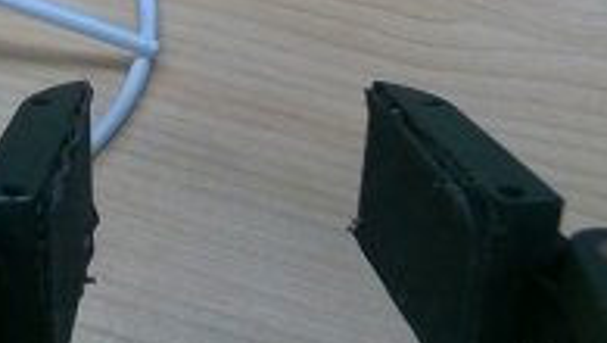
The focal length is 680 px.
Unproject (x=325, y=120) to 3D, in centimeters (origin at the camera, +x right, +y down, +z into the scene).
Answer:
(0.5, -1.5, 19.3)

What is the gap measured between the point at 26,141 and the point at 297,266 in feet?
0.327

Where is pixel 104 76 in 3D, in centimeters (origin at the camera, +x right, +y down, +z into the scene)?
(-5.7, -2.7, 18.7)

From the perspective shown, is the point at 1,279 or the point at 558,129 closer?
the point at 1,279

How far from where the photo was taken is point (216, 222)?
174 millimetres

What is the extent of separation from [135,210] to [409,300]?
0.097m

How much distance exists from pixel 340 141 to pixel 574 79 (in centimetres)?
7.2

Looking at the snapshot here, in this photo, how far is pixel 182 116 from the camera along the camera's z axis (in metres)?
0.186

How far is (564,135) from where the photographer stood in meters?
0.201

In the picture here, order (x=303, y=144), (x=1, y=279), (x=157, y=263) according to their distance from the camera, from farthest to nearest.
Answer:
(x=303, y=144), (x=157, y=263), (x=1, y=279)

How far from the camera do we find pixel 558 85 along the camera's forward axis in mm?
209

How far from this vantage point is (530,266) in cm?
7.9

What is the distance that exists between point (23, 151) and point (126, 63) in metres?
0.115

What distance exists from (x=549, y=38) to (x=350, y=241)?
0.303ft

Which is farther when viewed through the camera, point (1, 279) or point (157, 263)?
point (157, 263)

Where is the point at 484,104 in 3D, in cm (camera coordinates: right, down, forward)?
(4.9, -1.9, 20.2)

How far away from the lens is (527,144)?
198 millimetres

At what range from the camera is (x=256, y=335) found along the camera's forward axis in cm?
16.3

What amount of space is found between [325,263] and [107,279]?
54mm

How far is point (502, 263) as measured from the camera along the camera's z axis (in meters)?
0.078

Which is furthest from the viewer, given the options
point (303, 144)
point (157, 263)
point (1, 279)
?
point (303, 144)

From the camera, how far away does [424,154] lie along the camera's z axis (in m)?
0.088

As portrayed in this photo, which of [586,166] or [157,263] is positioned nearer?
[157,263]
